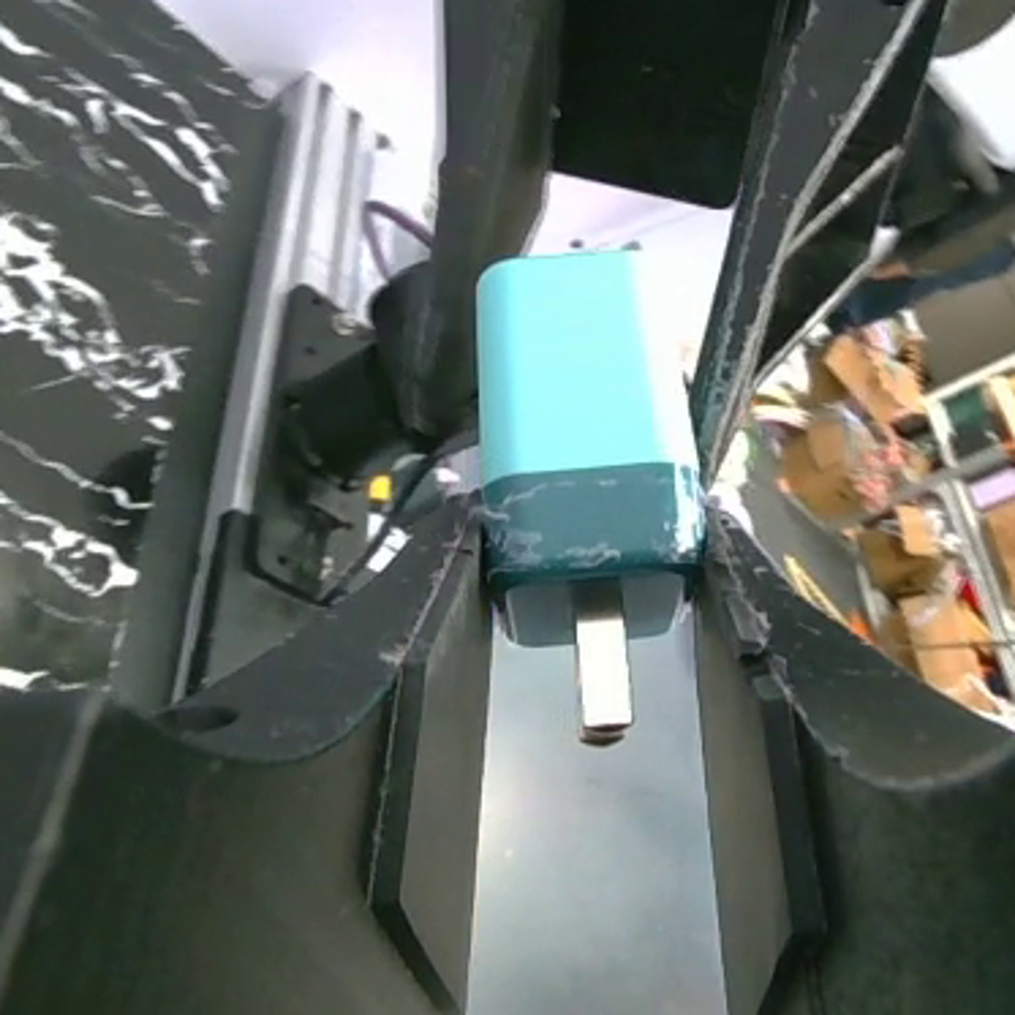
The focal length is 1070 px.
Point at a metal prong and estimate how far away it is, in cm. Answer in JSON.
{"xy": [600, 629], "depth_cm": 12.8}
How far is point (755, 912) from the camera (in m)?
0.086
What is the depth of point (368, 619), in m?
0.097
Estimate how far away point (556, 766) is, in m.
0.639
